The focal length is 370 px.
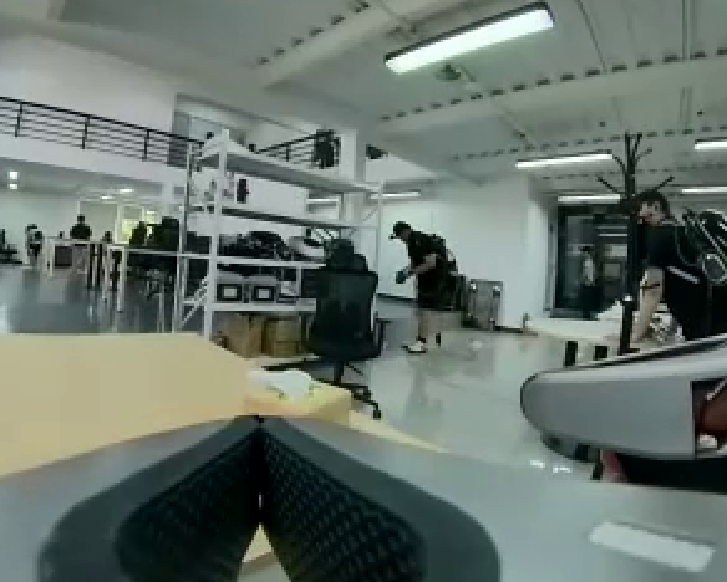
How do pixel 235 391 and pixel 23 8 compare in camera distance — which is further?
pixel 23 8

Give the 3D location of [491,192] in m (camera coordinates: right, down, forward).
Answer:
(2.050, -1.490, 5.889)

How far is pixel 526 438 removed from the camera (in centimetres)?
245.1

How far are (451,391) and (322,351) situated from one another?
1.376m

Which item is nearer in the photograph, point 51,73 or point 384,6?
point 384,6

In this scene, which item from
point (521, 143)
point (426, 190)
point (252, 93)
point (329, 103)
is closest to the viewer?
point (252, 93)

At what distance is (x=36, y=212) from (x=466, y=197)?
6.709 metres

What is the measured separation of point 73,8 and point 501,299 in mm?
6431

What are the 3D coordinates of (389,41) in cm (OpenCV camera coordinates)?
(29.6, -194.1, 263.2)

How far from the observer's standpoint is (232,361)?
101.2cm

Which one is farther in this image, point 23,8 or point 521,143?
point 521,143

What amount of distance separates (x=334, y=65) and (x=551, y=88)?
2.093 metres

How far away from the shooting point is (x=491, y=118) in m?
4.223

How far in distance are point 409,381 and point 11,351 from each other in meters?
3.113

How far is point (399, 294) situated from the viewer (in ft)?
20.360

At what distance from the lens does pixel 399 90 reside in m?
3.606

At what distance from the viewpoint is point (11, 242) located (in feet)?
13.018

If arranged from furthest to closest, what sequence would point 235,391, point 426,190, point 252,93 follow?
point 426,190 → point 252,93 → point 235,391

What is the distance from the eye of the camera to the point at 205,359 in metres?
0.980

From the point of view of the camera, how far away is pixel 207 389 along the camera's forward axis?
774 millimetres

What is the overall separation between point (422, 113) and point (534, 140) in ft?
5.599

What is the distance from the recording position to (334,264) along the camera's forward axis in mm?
3065

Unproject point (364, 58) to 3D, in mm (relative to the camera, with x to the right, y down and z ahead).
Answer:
(96, -1985, 2914)
